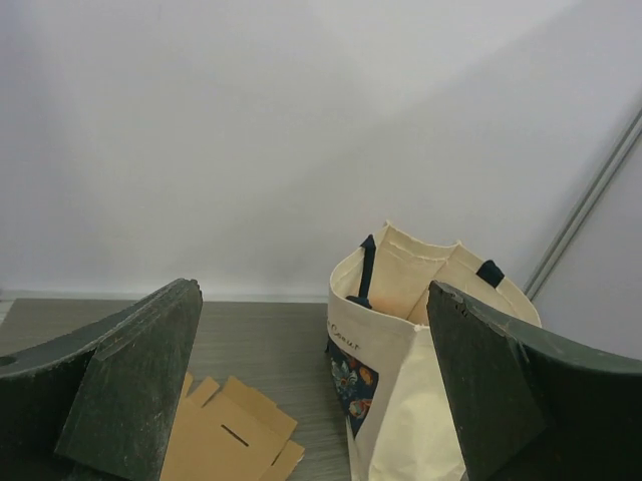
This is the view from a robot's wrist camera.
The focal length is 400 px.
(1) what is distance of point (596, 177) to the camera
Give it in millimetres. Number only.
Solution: 881
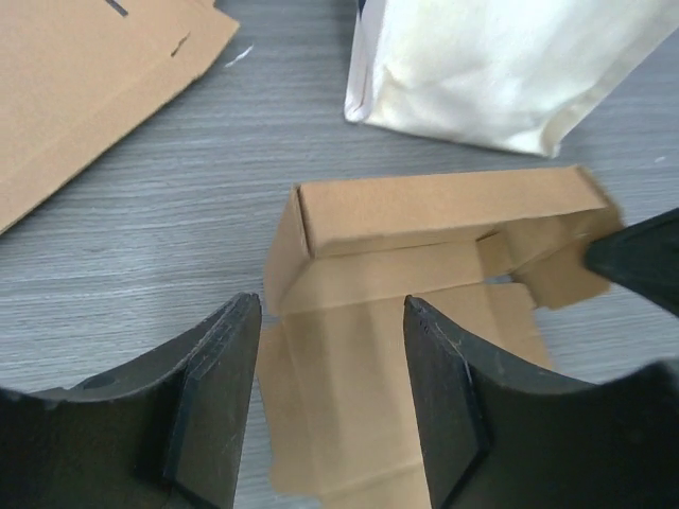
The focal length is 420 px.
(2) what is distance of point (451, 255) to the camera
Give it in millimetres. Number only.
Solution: 204
